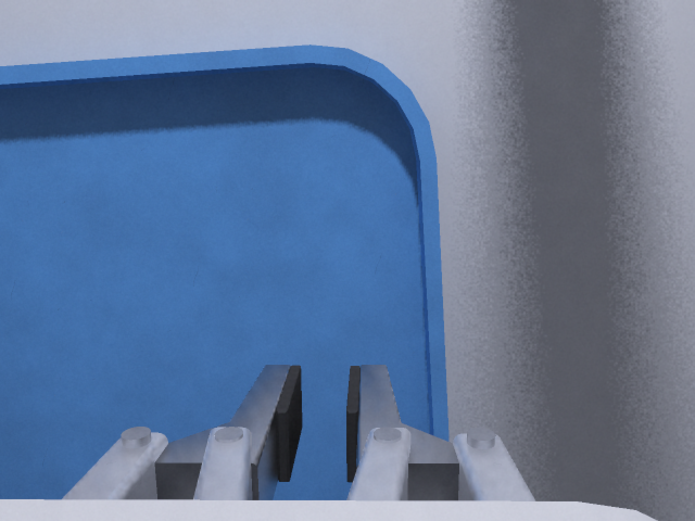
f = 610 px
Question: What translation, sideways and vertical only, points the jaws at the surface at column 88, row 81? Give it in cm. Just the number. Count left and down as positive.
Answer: (+12.2, -8.1)

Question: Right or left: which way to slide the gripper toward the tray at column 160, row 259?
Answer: left

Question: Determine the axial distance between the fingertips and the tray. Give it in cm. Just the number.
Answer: 17.2

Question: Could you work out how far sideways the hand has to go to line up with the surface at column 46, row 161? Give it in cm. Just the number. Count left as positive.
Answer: +14.8

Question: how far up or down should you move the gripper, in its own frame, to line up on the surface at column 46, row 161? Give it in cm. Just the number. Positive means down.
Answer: -4.5

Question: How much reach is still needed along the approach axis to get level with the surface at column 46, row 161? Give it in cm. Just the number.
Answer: 17.1

